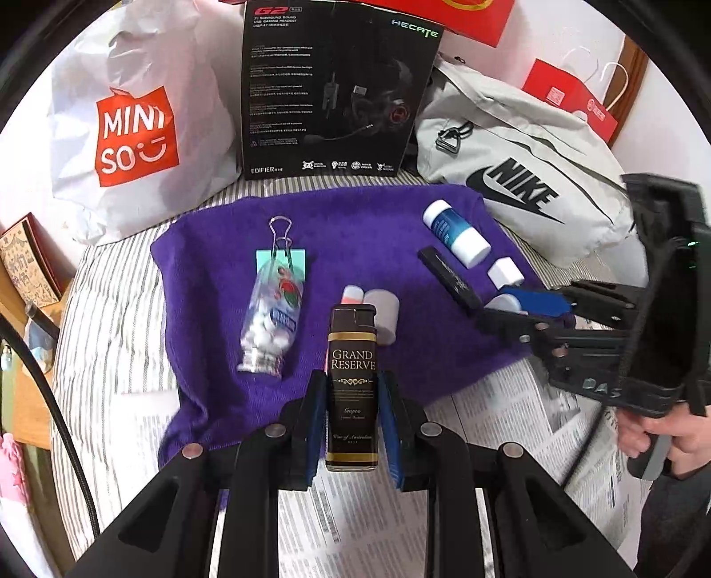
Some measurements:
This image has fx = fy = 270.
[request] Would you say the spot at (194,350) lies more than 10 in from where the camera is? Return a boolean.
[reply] False
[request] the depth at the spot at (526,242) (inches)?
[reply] Roughly 13.0 in
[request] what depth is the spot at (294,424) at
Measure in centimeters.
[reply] Roughly 8.4 cm
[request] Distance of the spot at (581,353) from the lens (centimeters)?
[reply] Roughly 9.7 cm
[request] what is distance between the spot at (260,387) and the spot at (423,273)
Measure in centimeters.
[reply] Roughly 17.8 cm
